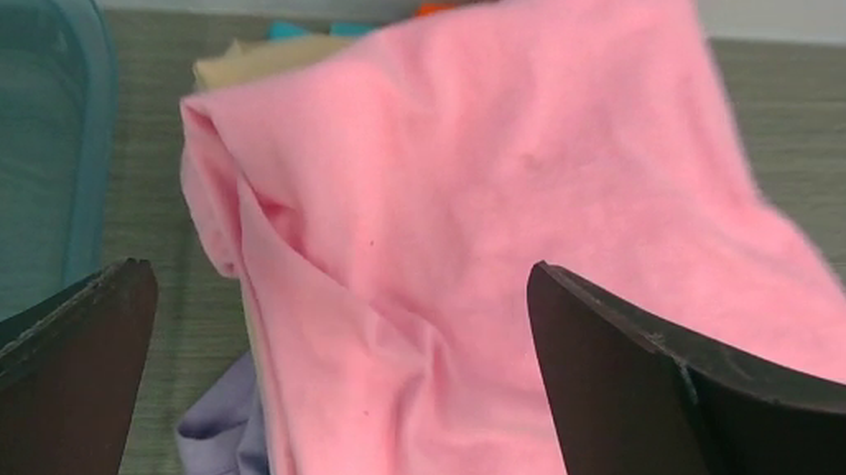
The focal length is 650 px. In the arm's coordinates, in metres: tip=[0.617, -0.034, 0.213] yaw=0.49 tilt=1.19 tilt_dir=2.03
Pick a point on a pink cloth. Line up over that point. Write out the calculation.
Pink cloth: pixel (382, 189)
Going straight down, the gripper lands at: (327, 321)
Offset right in the picture ≈ 0.019 m
Offset up in the picture ≈ 0.049 m
Picture right, in the arm's axes = (cos(yaw), sin(yaw)) = (cos(0.49), sin(0.49)) = (0.882, 0.471)
Picture up, in the arm's axes = (-sin(yaw), cos(yaw)) = (-0.471, 0.882)
Move = offset right × picture right + offset up × picture up = 0.019 × (0.882, 0.471) + 0.049 × (-0.471, 0.882) = (-0.006, 0.052) m
Goal = tip + move = (0.617, -0.034) + (-0.006, 0.052) = (0.611, 0.018) m
Distance to move = √((-0.006)² + 0.052²) = 0.052 m
Lined up before moving (within 0.02 m)? 0.052 ≥ 0.02, so no
